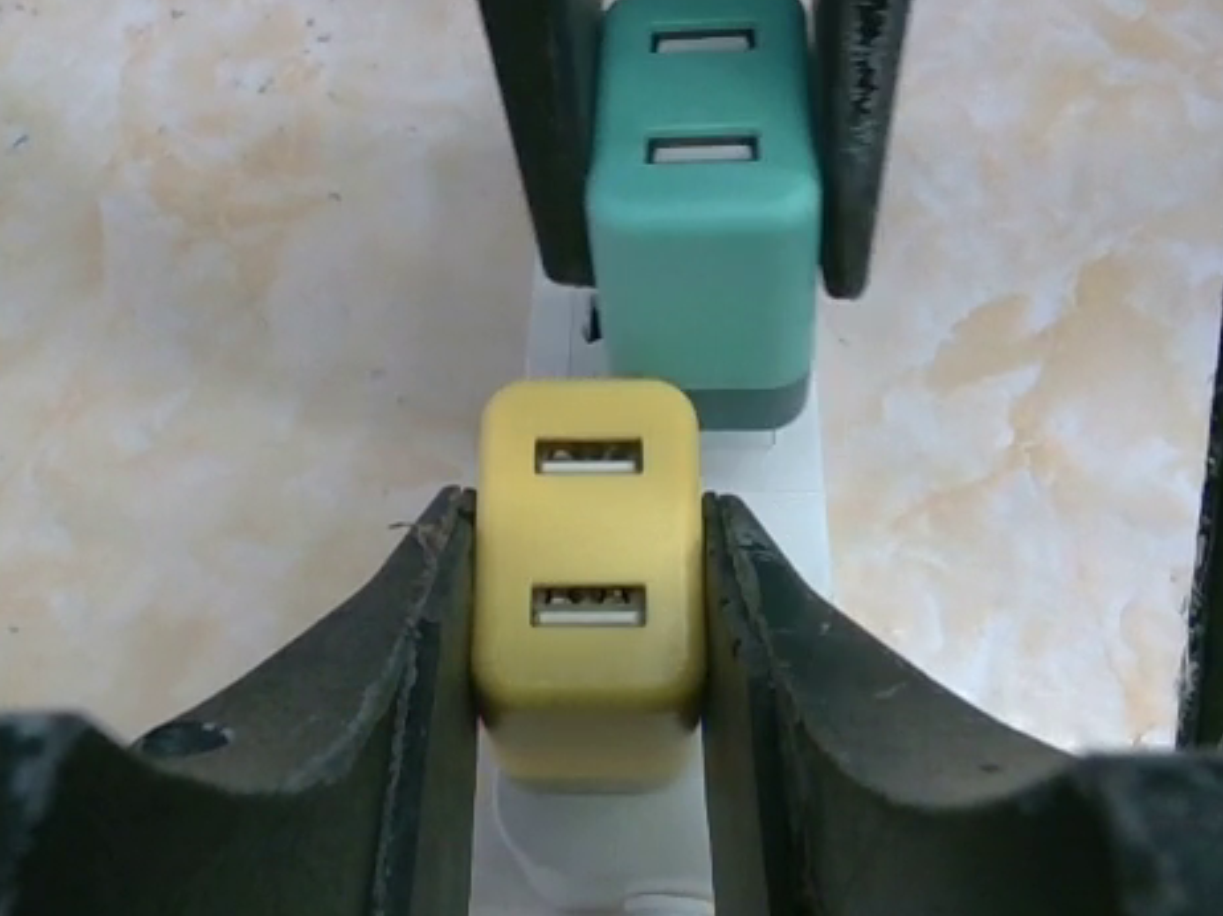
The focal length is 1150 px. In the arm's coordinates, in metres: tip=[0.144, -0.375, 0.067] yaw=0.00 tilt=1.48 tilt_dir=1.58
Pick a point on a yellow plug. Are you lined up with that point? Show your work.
Yellow plug: at (588, 636)
Spot straight below the gripper: (593, 518)
Offset right in the image ≈ 0.001 m
Offset up in the image ≈ -0.024 m
Image right, in the arm's axes = (cos(yaw), sin(yaw)) = (cos(0.00), sin(0.00)) = (1.000, 0.000)
Image up, in the arm's axes = (-sin(yaw), cos(yaw)) = (0.000, 1.000)
Move = offset right × image right + offset up × image up = 0.001 × (1.000, 0.000) + (-0.024) × (0.000, 1.000) = (0.001, -0.024) m
Target = tip + move = (0.144, -0.375) + (0.001, -0.024) = (0.145, -0.399) m
Distance to move = √(0.001² + (-0.024)²) = 0.024 m
Lined up (within 0.02 m)? 0.024 ≥ 0.02, so no
